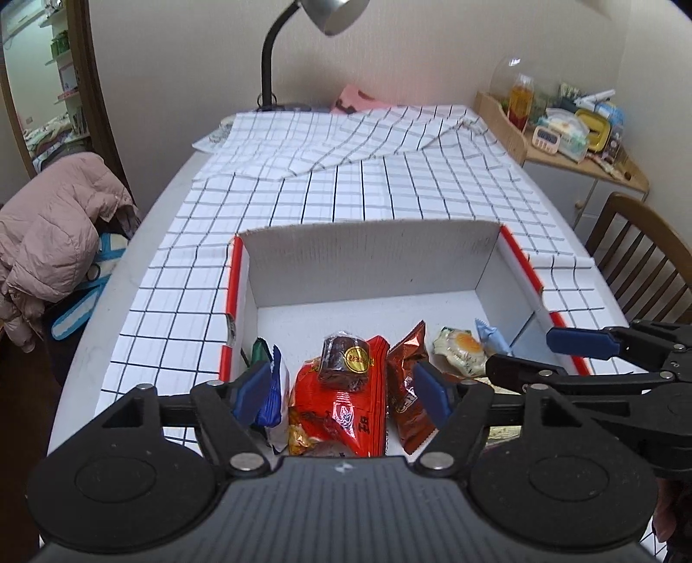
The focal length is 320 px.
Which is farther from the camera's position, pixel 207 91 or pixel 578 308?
pixel 207 91

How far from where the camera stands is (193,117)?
2.841 feet

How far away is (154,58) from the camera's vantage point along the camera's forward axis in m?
0.69

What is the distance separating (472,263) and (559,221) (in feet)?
1.09

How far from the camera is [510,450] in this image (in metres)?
0.06

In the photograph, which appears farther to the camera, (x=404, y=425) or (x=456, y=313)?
(x=456, y=313)

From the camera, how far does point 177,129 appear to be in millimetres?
889

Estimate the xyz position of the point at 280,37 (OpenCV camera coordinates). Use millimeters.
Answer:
(-180, -714, 710)

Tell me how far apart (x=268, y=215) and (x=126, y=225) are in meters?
0.74

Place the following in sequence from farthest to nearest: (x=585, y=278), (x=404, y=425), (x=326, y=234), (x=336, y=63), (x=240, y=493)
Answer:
1. (x=336, y=63)
2. (x=585, y=278)
3. (x=326, y=234)
4. (x=404, y=425)
5. (x=240, y=493)

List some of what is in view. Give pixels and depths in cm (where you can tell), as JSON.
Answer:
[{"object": "small dark brown round cake", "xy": [346, 359], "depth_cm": 21.8}, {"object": "box", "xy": [366, 256], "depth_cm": 33.0}, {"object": "pink puffy jacket", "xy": [51, 229]}, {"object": "pale blue wrapper", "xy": [491, 340], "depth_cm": 29.1}, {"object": "blue-and-white packet", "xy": [278, 385]}]

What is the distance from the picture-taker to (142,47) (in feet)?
2.13

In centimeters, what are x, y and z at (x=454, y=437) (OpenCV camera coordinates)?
(2.6, 3.5, 6.8)

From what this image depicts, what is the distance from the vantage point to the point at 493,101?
0.74 metres

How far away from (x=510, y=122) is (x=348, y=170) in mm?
521

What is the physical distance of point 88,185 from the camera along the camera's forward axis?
70.8 centimetres

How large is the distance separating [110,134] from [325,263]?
2.66 metres

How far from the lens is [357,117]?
0.73 metres
